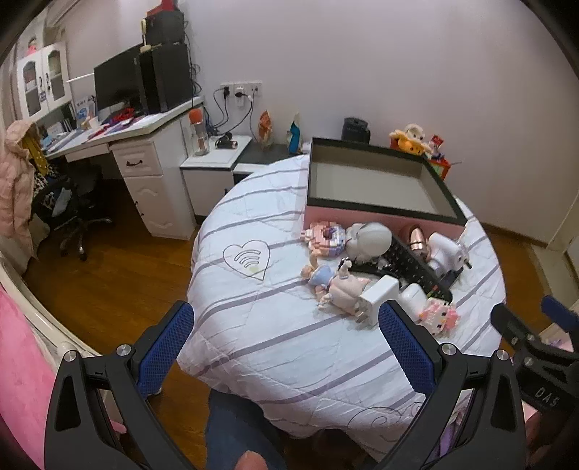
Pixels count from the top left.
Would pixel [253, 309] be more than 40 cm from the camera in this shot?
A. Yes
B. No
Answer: B. No
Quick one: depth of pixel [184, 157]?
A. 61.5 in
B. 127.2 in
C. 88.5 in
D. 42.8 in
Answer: D. 42.8 in
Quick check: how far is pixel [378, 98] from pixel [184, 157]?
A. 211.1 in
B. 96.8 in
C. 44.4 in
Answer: C. 44.4 in
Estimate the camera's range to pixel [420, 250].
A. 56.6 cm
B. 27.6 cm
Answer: B. 27.6 cm
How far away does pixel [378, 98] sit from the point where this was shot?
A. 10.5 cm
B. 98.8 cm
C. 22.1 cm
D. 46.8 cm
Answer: B. 98.8 cm
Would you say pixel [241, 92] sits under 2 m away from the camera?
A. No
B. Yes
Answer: B. Yes
